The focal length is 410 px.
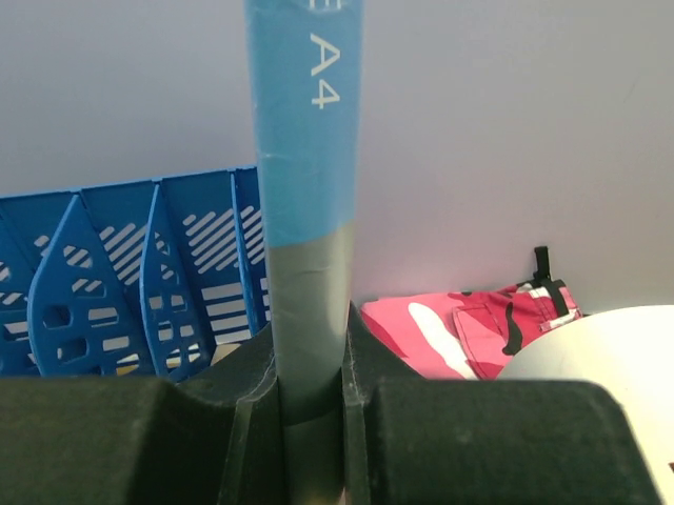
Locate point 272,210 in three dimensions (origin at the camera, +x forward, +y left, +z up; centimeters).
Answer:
(7.4, 1.2, 0.8)

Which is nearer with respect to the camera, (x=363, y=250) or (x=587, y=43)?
(x=587, y=43)

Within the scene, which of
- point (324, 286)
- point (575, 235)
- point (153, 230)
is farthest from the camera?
point (575, 235)

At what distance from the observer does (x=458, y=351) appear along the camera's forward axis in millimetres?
502

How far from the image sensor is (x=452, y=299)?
1.788ft

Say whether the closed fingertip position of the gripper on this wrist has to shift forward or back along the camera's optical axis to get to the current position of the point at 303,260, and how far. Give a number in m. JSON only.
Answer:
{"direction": "back", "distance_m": 0.072}

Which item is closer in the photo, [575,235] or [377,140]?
[377,140]

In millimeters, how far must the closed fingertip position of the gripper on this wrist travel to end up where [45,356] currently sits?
190

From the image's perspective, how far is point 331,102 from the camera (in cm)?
6.6

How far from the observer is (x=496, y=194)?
1.520ft

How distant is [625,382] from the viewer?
0.243 meters

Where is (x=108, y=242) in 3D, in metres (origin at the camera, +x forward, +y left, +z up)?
(0.312, 0.176, 0.011)

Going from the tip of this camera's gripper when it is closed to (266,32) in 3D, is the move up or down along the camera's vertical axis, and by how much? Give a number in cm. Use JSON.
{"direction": "up", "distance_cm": 5.2}

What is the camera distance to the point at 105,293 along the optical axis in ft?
1.007

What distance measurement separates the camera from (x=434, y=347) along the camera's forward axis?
500 millimetres

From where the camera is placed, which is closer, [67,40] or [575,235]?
[67,40]

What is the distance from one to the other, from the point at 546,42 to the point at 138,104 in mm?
364

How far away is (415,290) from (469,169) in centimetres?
17.9

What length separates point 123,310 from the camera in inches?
13.09

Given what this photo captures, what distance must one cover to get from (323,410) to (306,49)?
7.5cm

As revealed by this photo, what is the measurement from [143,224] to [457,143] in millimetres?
303

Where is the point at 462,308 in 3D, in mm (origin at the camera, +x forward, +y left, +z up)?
(533, -159, -66)

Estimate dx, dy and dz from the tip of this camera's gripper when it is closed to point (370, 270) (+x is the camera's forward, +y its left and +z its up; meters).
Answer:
(0.368, -0.044, 0.002)

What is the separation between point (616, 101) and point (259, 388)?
0.477 metres

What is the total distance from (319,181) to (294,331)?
32 millimetres

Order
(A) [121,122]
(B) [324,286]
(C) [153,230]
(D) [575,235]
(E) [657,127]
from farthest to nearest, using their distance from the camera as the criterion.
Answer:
(D) [575,235], (E) [657,127], (A) [121,122], (C) [153,230], (B) [324,286]

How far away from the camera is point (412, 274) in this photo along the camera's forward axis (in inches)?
20.79
